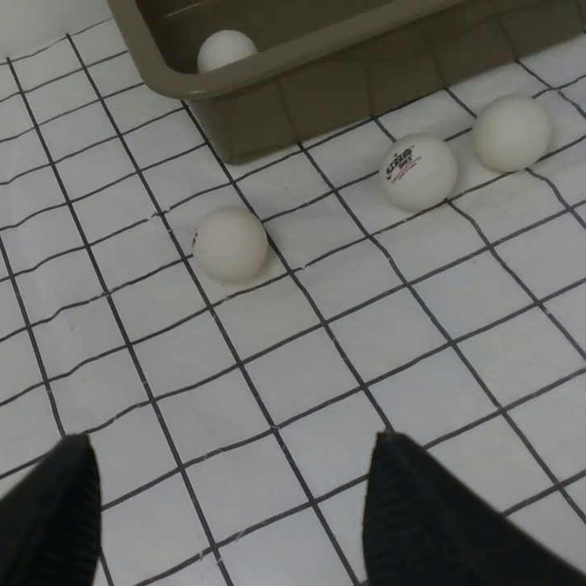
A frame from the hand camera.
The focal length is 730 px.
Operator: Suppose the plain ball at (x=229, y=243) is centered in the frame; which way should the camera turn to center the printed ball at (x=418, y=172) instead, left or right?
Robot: right
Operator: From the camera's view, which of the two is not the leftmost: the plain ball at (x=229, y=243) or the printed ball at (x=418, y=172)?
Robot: the printed ball
